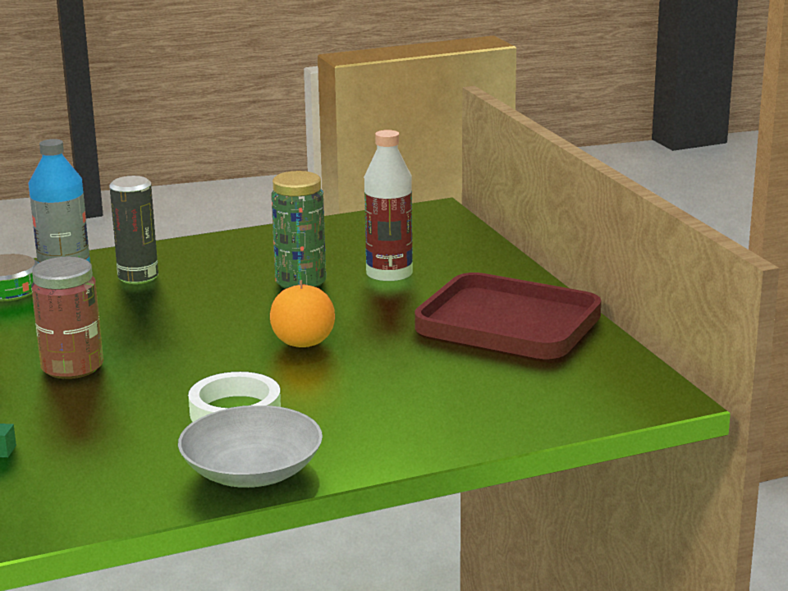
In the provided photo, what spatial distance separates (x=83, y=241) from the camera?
201.2cm

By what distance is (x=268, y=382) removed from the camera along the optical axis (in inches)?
65.33

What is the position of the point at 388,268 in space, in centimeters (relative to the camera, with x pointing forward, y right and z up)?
(197.4, -0.7, 3.5)

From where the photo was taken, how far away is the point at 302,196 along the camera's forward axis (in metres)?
1.904

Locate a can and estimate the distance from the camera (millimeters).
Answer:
(134, 229), 1948 millimeters

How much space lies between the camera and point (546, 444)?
1.571 metres

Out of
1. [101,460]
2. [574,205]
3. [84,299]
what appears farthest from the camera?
[574,205]

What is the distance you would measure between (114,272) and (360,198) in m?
1.636

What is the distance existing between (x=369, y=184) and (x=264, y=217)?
257.0 centimetres

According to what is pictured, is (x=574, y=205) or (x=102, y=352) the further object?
(x=574, y=205)

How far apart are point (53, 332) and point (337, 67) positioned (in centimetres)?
188.0

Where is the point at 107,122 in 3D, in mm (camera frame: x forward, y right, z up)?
(4643, -878, 529)

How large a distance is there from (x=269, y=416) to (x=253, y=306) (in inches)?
13.89

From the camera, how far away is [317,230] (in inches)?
75.87

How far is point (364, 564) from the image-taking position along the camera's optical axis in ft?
9.134

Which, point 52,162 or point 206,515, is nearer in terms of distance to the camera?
point 206,515

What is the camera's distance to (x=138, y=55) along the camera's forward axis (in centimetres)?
458.7

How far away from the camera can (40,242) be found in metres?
1.998
